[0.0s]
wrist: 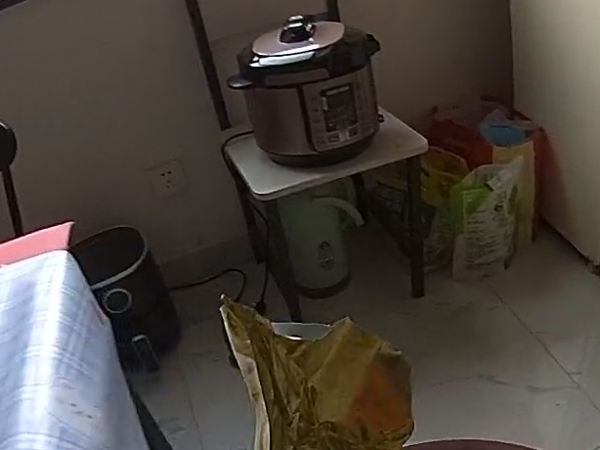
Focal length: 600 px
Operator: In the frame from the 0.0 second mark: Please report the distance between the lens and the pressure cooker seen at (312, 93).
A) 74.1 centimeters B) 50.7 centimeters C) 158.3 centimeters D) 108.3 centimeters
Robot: D)
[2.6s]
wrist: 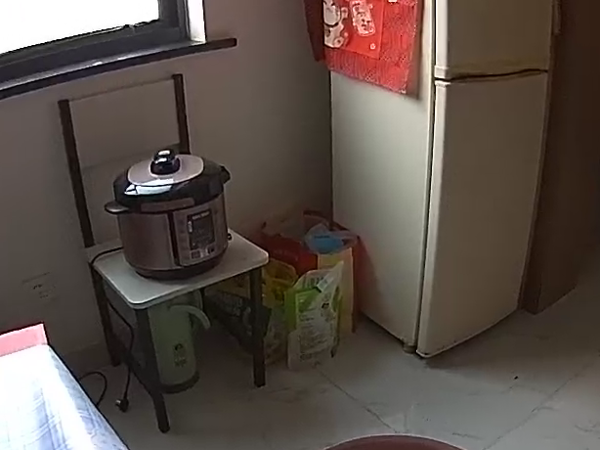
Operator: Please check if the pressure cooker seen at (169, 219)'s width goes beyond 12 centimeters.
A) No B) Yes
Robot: B)
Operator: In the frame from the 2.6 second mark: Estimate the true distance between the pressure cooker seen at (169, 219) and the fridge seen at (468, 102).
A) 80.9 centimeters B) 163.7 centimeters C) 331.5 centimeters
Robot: A)
